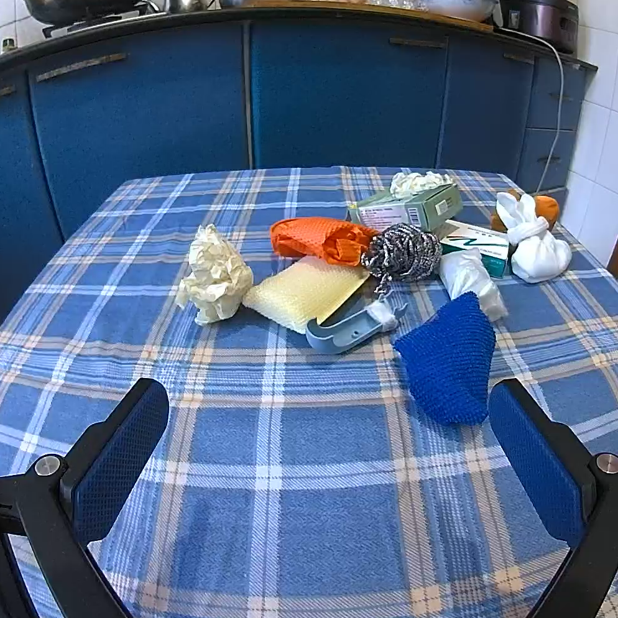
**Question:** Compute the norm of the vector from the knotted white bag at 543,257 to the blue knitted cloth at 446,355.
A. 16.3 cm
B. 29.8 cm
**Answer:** A.

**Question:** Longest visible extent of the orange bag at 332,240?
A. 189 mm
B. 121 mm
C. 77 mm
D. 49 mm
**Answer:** C.

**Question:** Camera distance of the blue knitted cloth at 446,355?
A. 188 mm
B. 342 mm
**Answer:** A.

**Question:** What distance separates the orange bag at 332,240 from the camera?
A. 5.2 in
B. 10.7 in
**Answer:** B.

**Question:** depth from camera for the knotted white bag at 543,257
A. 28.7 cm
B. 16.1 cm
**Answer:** A.

